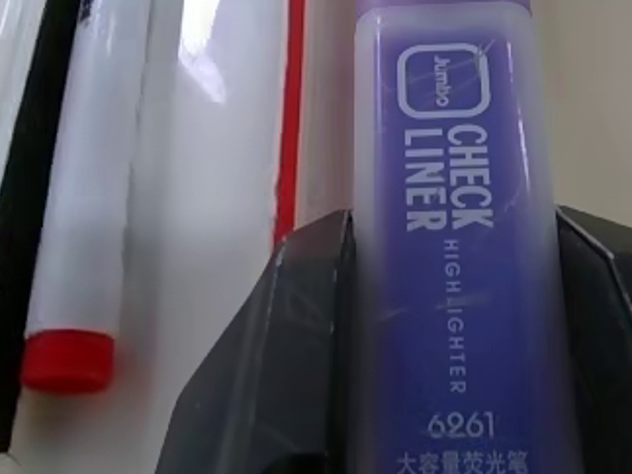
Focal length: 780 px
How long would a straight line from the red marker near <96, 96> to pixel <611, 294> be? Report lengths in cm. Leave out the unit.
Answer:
10.5
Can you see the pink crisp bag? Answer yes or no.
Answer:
no
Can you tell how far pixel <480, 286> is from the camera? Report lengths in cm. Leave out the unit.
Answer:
8.0
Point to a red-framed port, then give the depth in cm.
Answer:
can't see any red-framed port
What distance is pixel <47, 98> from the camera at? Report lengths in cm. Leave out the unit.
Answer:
14.5
